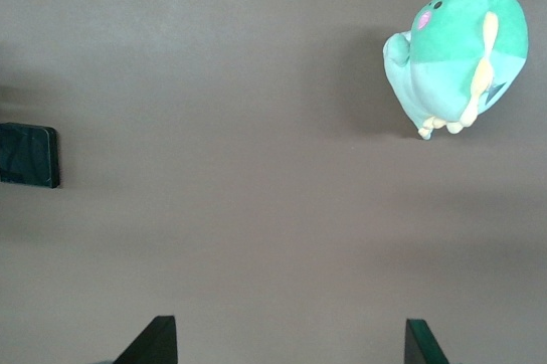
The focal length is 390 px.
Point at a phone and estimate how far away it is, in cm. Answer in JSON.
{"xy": [28, 155], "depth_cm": 52.7}
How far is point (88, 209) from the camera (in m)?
0.560
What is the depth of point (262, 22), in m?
0.494
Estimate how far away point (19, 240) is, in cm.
57.4
